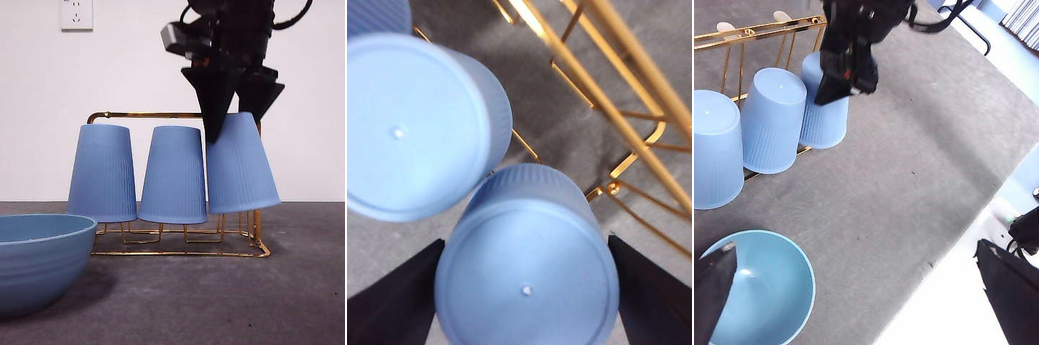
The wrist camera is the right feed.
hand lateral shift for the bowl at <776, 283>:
left 0.092 m
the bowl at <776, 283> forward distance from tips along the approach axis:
0.198 m
